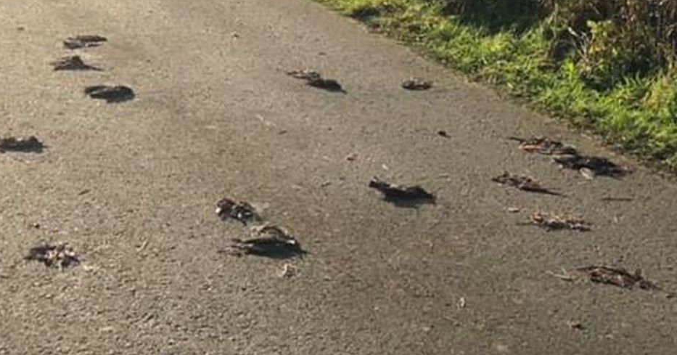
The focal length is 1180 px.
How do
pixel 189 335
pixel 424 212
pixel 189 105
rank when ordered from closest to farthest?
pixel 189 335 < pixel 424 212 < pixel 189 105

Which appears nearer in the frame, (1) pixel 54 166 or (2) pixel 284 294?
(2) pixel 284 294

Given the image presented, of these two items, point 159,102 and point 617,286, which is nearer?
point 617,286

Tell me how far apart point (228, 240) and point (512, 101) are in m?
2.70

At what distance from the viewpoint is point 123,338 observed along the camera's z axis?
3.98 m

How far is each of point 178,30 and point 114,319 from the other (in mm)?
4511

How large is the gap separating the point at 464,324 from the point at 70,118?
2837 mm

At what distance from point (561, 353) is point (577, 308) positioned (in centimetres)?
37

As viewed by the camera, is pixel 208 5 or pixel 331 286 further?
pixel 208 5

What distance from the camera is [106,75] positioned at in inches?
278

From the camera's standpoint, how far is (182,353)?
12.8 ft

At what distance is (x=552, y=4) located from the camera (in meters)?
7.96

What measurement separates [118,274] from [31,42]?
3.74 m

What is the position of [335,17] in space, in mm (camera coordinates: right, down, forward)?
(-22, -1212, 8889)

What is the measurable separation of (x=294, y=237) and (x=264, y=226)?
16 centimetres

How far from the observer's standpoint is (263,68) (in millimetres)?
7422

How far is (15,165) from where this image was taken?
549cm

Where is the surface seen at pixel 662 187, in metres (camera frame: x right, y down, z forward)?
(1.53, 0.05, 5.62)

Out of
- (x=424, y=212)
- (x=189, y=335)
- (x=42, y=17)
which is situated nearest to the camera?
(x=189, y=335)

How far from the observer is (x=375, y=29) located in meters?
8.56

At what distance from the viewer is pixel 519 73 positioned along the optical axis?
24.2 ft

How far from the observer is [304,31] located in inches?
332

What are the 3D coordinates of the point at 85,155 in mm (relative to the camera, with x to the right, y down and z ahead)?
(-1221, -105, 5664)
